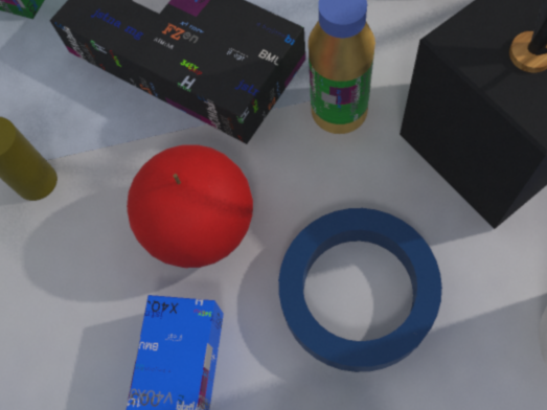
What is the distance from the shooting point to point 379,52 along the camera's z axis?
0.52 m

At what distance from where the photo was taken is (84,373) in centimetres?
43.8

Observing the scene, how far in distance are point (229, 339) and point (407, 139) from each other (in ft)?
0.65

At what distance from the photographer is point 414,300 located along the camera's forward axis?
42.1 centimetres

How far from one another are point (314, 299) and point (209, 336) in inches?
3.20

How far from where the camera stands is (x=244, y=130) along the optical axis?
47.4cm

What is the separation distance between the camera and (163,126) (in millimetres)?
506

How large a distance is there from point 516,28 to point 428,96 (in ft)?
0.22

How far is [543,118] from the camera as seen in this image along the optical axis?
1.145 ft

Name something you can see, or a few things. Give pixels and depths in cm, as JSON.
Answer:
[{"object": "bottle", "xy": [341, 61], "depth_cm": 40.8}, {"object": "cylinder", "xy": [12, 158], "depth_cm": 43.5}, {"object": "box", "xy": [182, 40], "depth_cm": 48.4}]

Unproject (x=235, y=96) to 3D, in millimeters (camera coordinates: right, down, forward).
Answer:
(-27, -78, 462)

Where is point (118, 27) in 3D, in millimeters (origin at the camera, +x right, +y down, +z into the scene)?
(-117, -135, 493)

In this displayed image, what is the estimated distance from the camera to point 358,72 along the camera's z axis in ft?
1.38

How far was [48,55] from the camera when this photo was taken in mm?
540
